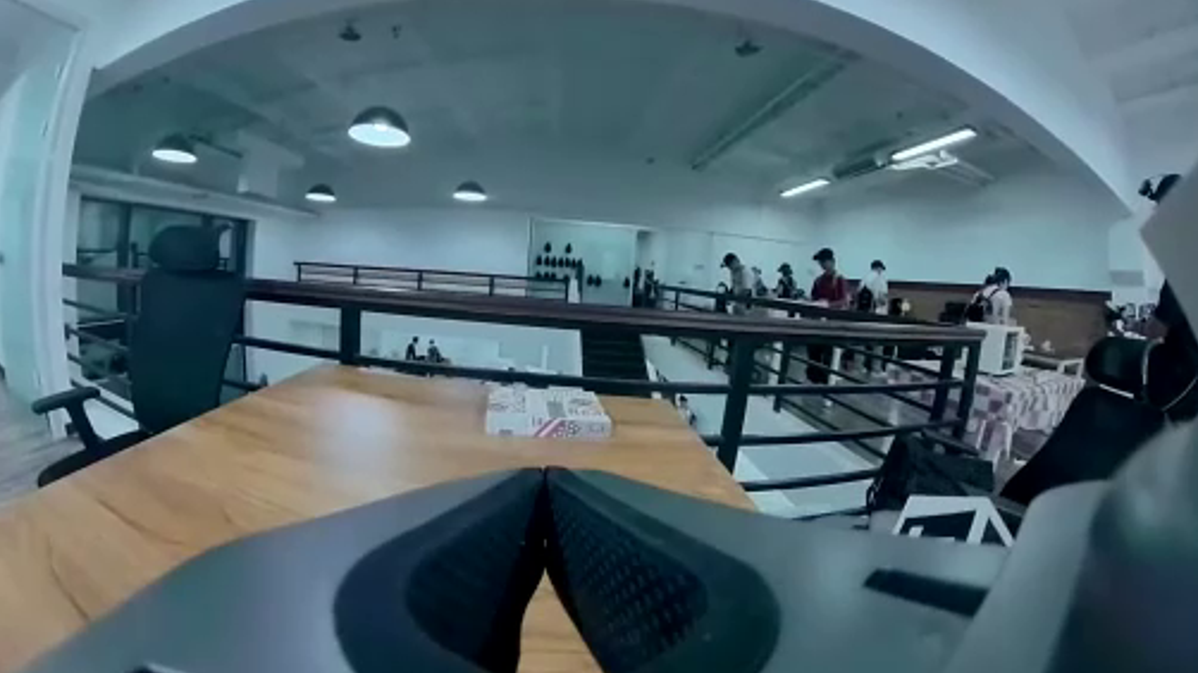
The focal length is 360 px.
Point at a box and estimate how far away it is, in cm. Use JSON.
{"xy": [550, 409], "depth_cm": 75.5}
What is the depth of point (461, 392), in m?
0.915
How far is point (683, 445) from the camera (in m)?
0.692
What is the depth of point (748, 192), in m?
6.031
